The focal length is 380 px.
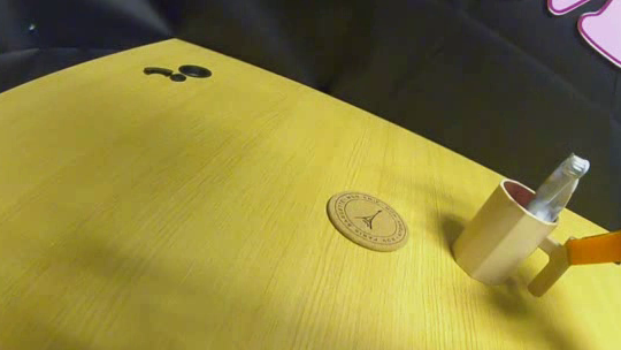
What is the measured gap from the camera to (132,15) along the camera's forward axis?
572 mm

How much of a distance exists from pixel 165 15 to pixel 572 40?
0.710 m

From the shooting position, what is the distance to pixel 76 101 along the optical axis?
36.1 centimetres

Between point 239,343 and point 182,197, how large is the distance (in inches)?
6.02

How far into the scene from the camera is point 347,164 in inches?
18.31

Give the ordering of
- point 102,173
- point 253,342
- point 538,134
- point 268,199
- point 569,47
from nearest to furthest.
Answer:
point 253,342 < point 102,173 < point 268,199 < point 569,47 < point 538,134

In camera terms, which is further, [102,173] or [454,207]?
[454,207]

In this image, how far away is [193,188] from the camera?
0.319m

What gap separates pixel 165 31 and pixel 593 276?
0.909 metres

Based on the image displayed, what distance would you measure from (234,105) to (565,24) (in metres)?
0.525

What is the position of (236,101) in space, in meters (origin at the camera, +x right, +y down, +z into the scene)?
(-0.107, -0.118, 0.509)

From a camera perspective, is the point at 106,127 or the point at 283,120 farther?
the point at 283,120

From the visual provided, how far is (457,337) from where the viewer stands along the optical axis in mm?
257

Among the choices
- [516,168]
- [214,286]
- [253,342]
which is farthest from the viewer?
[516,168]

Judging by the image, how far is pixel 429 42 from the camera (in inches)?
20.98

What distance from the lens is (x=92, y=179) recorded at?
0.276 meters

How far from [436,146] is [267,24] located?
396 mm

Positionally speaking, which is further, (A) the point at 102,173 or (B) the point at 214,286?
(A) the point at 102,173

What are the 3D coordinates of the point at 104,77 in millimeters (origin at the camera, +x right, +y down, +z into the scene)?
(-287, -153, 434)

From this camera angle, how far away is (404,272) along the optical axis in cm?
31.5

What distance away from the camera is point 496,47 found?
0.501 metres

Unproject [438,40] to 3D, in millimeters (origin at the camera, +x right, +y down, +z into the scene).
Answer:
(195, -247, 527)

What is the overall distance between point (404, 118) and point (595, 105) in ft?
1.175
